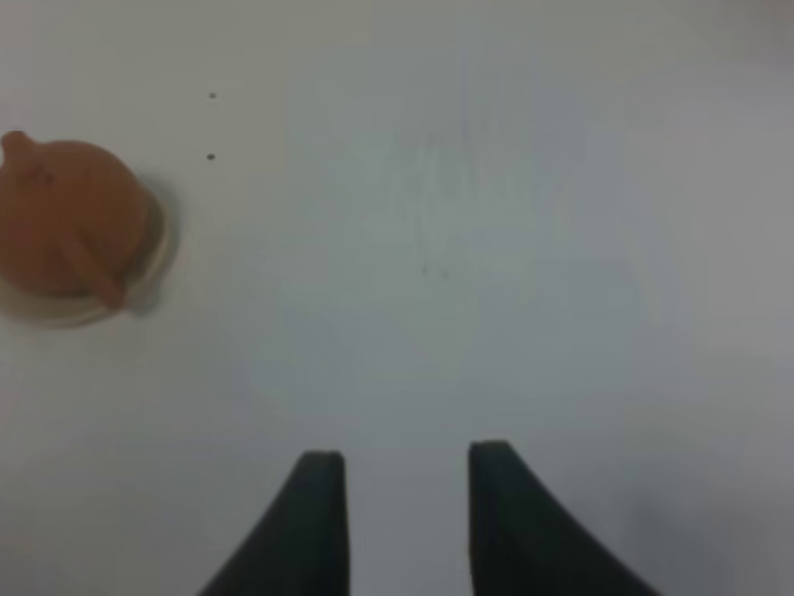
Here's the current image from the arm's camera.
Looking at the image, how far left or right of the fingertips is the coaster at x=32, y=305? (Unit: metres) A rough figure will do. 0.19 metres to the left.
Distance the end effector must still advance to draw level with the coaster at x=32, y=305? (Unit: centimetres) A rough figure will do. ~32 centimetres.
